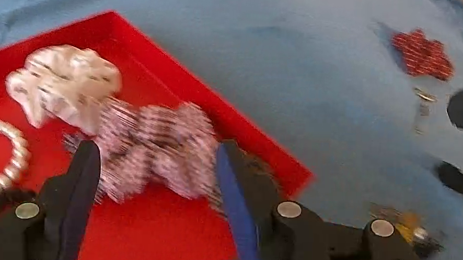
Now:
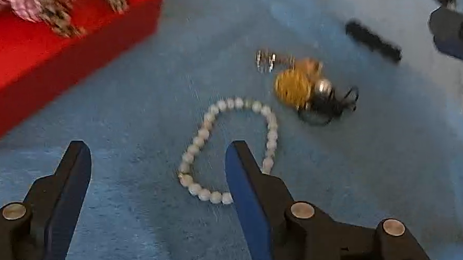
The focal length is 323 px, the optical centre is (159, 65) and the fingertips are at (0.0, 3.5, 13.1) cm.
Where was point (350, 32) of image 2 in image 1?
[440, 173]
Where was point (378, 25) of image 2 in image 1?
[462, 161]
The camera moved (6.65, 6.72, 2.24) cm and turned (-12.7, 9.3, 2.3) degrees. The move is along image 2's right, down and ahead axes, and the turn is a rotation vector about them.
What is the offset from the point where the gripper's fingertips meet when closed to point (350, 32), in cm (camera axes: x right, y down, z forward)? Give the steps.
Same point in image 1: (440, 173)
Lens distortion: too large to triangulate
Depth by eye ≈ 21.9 cm
Right of the camera ≈ 15.0 cm
Down from the camera ≈ -2.6 cm
Offset = (right, down, depth) - fingertips = (15.0, -2.6, 21.9) - (0.0, 3.5, 13.1) = (15.0, -6.1, 8.8) cm
Between the fingers? no
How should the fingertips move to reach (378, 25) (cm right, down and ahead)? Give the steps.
Same point in image 1: (462, 161)
Lens distortion: too large to triangulate
Depth by eye ≈ 25.7 cm
Right of the camera ≈ 21.1 cm
Down from the camera ≈ -3.9 cm
Offset = (right, down, depth) - fingertips = (21.1, -3.9, 25.7) - (0.0, 3.5, 13.1) = (21.1, -7.4, 12.6) cm
Between the fingers? no
